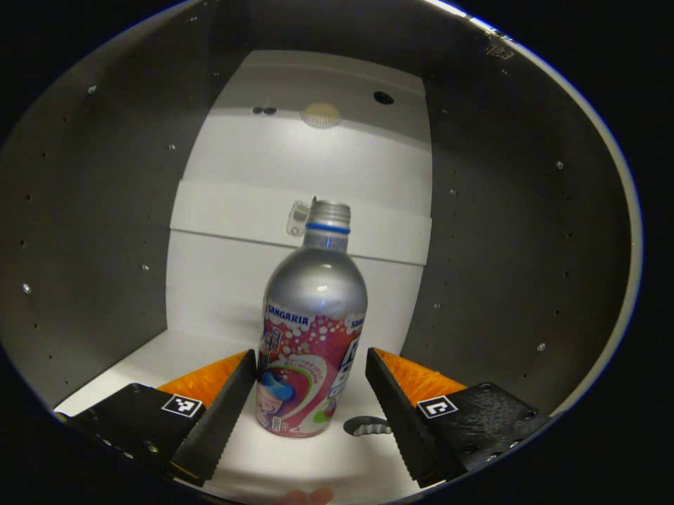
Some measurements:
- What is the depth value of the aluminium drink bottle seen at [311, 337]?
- 10 cm
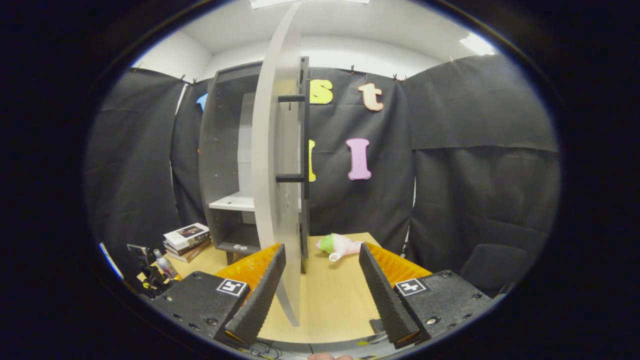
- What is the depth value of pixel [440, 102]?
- 36 cm
